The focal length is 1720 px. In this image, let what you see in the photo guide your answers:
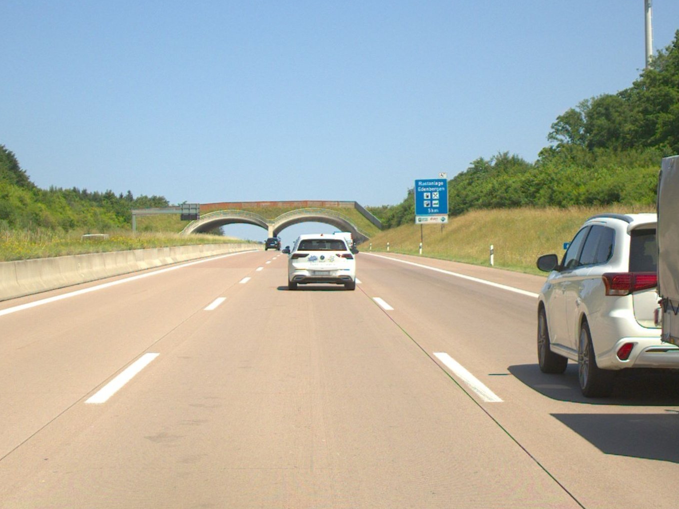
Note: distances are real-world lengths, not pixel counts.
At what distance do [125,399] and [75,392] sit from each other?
0.78 meters

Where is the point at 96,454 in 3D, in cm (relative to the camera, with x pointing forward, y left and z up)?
(1152, 163, -134)

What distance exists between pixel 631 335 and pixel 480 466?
3.34 meters

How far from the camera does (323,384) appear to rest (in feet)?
54.8

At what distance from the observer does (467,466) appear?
1101 centimetres

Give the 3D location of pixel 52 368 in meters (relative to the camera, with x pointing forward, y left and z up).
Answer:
(18.42, 3.08, -1.21)

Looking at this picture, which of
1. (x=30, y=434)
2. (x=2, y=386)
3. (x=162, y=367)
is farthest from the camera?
(x=162, y=367)

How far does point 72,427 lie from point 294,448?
2046 mm

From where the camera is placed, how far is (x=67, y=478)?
1031 cm

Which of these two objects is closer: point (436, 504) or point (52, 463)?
point (436, 504)

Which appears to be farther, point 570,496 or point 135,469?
point 135,469

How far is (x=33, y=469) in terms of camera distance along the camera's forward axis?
10.7 meters

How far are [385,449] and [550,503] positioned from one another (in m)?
2.31

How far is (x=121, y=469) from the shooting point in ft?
35.3

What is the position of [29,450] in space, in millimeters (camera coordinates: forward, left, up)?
(11648, 2106, -1325)

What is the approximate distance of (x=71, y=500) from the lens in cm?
949

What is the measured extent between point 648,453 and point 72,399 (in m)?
5.58

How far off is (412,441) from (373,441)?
0.91 ft

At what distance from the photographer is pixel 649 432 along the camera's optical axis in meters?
12.9

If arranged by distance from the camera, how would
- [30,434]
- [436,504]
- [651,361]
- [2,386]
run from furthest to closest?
[2,386], [651,361], [30,434], [436,504]

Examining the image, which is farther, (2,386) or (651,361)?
(2,386)

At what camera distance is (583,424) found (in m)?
13.4

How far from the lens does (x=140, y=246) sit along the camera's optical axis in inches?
2519
